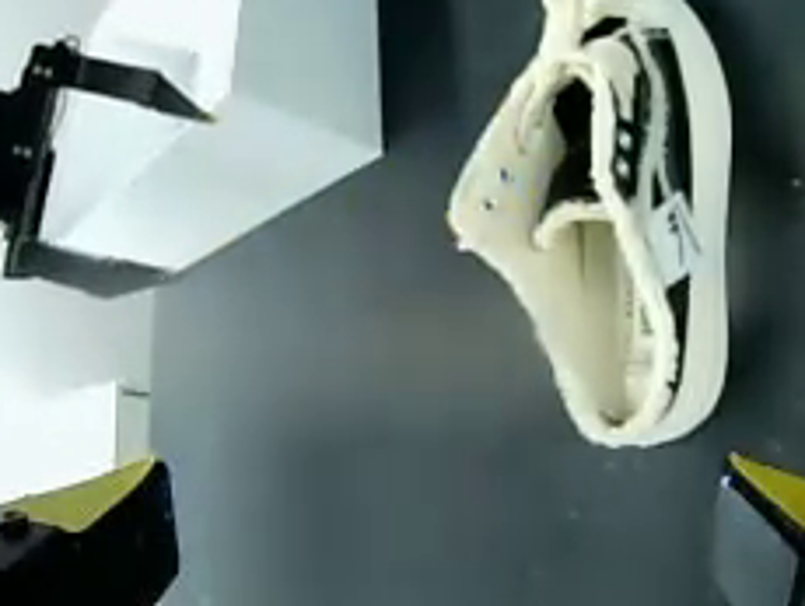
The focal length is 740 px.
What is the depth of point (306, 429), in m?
0.56
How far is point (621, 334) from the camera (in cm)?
36.4
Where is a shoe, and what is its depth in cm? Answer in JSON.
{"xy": [610, 190], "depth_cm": 31.1}
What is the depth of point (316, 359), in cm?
56.9
